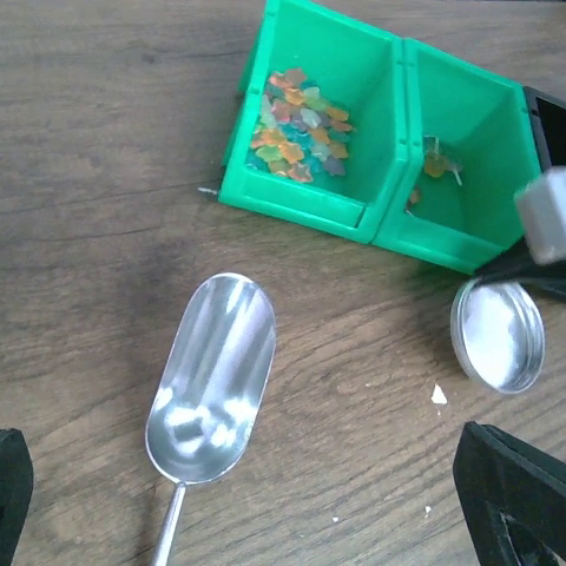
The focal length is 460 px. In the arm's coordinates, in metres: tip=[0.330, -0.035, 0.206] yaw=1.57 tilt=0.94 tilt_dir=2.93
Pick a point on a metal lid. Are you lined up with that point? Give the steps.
Metal lid: at (497, 323)
Spot straight below the gripper: (155, 500)
Gap right in the picture ≈ 0.242 m
Gap up in the picture ≈ 0.117 m
Picture right, in the arm's axes = (cos(yaw), sin(yaw)) = (cos(1.57), sin(1.57)) = (0.001, 1.000)
Picture up, in the arm's axes = (-sin(yaw), cos(yaw)) = (-1.000, 0.001)
Move = gap right * picture right + gap up * picture up = 0.242 * (0.001, 1.000) + 0.117 * (-1.000, 0.001) = (-0.117, 0.242) m
New position = tip + move = (0.330, -0.035) + (-0.117, 0.242) = (0.213, 0.207) m
Distance to move = sqrt((-0.117)^2 + 0.242^2) = 0.269 m
Lined up (within 0.02 m)? 0.269 >= 0.02, so no
